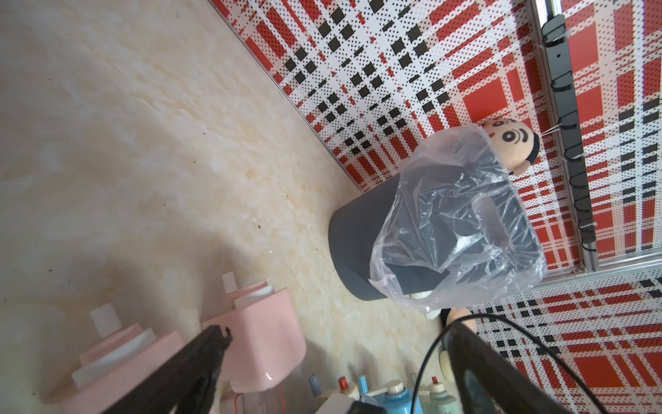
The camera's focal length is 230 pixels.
Would the pink sharpener at column 264, row 336 remain out ahead of the end effector after it moves 8.8 cm forward? Reply YES or NO. -> NO
What direction, left or right, puts the gripper in line with the pink sharpener at column 264, row 336? -> left
